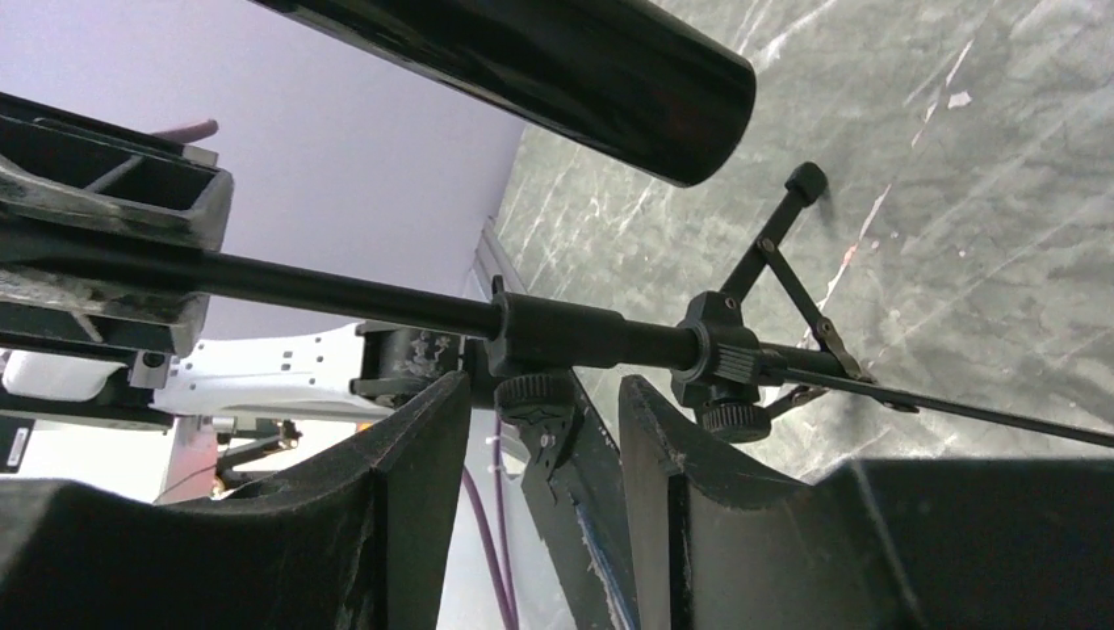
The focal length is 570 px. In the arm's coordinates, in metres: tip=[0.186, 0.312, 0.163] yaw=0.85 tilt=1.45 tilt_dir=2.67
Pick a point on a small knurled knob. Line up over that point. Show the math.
Small knurled knob: at (535, 397)
Where the gripper would land: (919, 437)
Error right in the image ~ -0.012 m
Error up in the image ~ 0.000 m
Image right, in the arm's axes = (cos(yaw), sin(yaw)) = (cos(0.85), sin(0.85)) = (0.660, 0.751)
Image up, in the arm's axes = (-sin(yaw), cos(yaw)) = (-0.751, 0.660)
Move = error right * image right + error up * image up = -0.012 * (0.660, 0.751) + 0.000 * (-0.751, 0.660) = (-0.008, -0.009) m
Goal = tip + move = (0.186, 0.312) + (-0.008, -0.009) = (0.178, 0.303) m
Distance to move = sqrt((-0.008)**2 + (-0.009)**2) = 0.012 m
Lined up before moving (within 0.02 m)? 0.012 < 0.02, so yes
